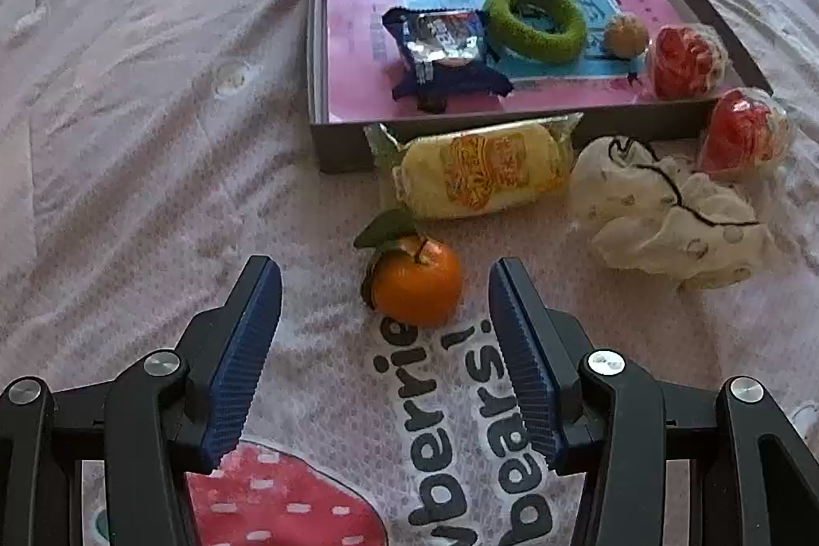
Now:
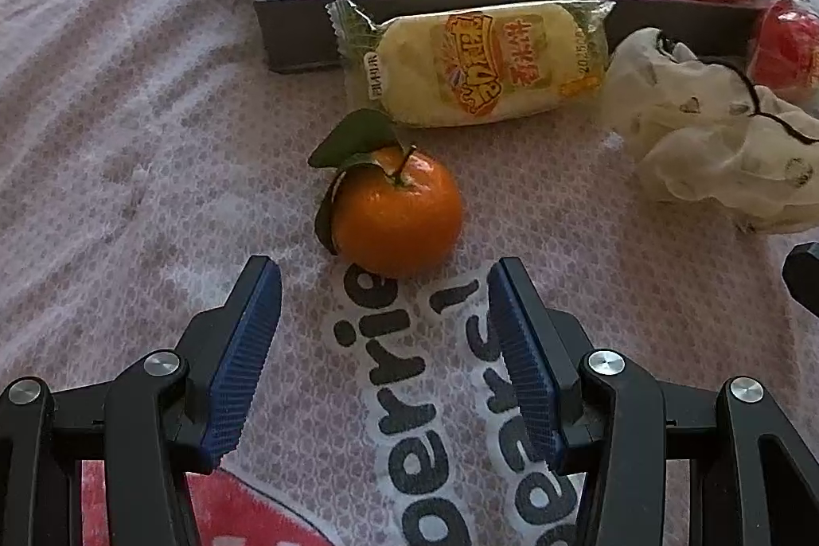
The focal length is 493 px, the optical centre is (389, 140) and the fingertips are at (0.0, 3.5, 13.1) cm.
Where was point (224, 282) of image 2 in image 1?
[293, 328]
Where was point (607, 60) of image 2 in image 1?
[572, 165]
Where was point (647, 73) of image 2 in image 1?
[599, 176]
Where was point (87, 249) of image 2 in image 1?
[190, 307]
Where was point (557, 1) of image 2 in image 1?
[536, 119]
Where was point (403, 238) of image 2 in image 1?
[421, 297]
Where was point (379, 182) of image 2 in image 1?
[405, 261]
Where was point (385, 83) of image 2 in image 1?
[408, 189]
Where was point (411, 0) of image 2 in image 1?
[427, 122]
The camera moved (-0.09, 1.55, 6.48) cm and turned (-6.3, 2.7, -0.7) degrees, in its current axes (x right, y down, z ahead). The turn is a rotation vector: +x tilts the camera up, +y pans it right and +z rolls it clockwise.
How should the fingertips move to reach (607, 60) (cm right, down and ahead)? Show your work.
Same point in image 1: (572, 165)
Lens distortion: too large to triangulate
Depth by eye ≈ 16.4 cm
Right of the camera ≈ 7.9 cm
Down from the camera ≈ -2.9 cm
Offset = (right, down, depth) − fingertips = (7.9, -2.9, 16.4) − (0.0, 3.5, 13.1) = (7.9, -6.4, 3.3) cm
Between the fingers? no
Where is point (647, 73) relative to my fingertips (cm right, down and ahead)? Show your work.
Same point in image 1: (599, 176)
Lens distortion: too large to triangulate
Depth by eye ≈ 13.9 cm
Right of the camera ≈ 8.1 cm
Down from the camera ≈ -2.1 cm
Offset = (right, down, depth) − fingertips = (8.1, -2.1, 13.9) − (0.0, 3.5, 13.1) = (8.1, -5.6, 0.8) cm
Between the fingers? no
